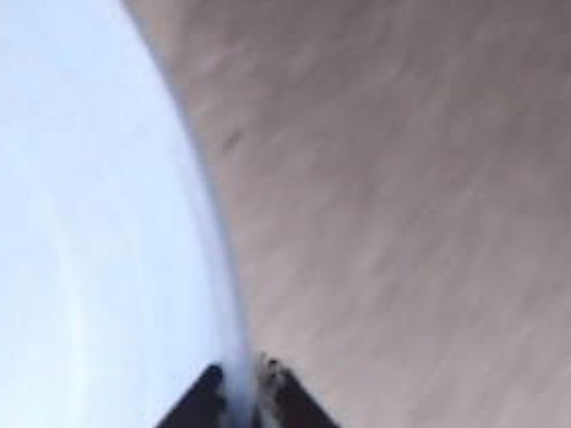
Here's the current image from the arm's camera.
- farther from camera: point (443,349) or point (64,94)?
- Point (443,349)
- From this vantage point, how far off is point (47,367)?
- 175 mm
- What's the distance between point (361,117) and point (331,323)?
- 77 mm
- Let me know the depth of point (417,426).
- 329 mm
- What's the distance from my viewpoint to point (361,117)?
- 339 mm
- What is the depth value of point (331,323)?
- 339 mm
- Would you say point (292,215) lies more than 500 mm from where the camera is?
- Nope
